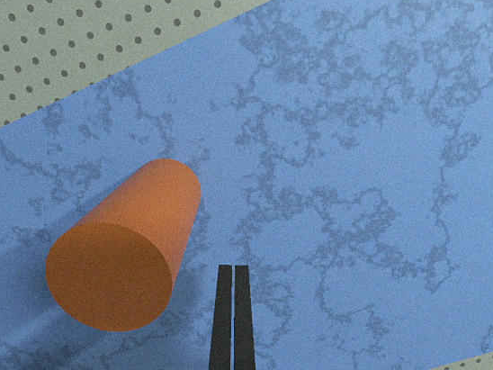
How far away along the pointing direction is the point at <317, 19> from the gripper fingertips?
0.052 m.
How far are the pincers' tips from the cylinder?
0.048 m.
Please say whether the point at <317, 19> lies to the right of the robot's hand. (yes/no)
Yes.
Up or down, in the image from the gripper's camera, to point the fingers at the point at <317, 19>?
Up.
